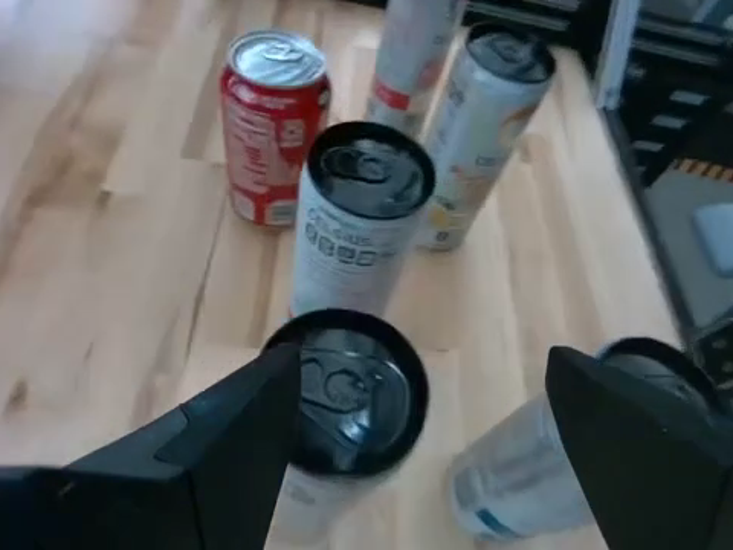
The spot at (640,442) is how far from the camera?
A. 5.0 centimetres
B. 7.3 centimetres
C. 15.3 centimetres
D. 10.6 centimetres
B.

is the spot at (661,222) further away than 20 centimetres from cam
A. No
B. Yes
B.

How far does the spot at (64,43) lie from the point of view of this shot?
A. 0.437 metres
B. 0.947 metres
A.

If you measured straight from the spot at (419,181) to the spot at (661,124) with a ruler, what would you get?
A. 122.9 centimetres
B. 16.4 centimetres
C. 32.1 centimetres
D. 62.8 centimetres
D.

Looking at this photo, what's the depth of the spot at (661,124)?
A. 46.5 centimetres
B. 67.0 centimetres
B.

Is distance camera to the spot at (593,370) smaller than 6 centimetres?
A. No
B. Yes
A.

